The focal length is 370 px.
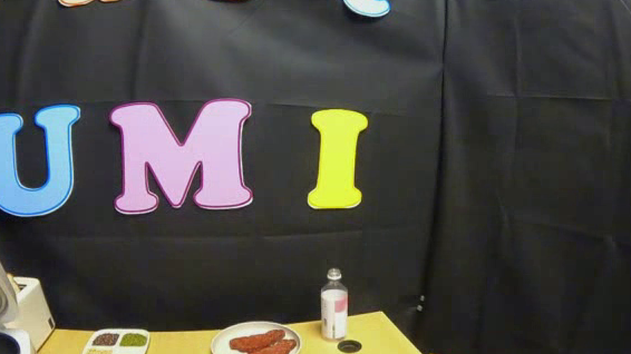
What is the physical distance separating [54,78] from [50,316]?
72.1 centimetres

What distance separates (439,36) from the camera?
3.561ft

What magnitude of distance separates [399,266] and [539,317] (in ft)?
1.525

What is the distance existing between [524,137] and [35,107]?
132.7 cm

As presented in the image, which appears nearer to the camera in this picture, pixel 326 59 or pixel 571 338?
pixel 571 338

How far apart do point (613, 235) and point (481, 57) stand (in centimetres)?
70.5

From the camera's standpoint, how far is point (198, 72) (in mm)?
863

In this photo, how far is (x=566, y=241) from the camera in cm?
69.6

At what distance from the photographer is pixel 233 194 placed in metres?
0.900

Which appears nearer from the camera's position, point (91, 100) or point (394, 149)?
point (91, 100)

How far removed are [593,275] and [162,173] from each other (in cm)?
109.2

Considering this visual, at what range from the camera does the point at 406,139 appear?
1.041 meters

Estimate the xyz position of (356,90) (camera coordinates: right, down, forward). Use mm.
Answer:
(114, -282, 993)

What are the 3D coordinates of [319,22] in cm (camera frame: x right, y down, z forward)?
(0.7, -51.3, 95.7)

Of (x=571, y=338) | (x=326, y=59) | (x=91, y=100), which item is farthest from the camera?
(x=326, y=59)

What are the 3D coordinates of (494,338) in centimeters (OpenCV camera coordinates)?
(50.4, 51.0, 81.7)

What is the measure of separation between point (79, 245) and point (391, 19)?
3.899 ft

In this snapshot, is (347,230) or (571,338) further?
(347,230)

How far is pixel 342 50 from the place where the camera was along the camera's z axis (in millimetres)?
979

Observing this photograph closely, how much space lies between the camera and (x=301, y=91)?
945 mm

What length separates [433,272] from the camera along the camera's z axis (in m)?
1.053

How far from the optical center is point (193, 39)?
0.853 meters

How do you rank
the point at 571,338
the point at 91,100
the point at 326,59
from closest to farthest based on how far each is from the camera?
the point at 571,338 < the point at 91,100 < the point at 326,59
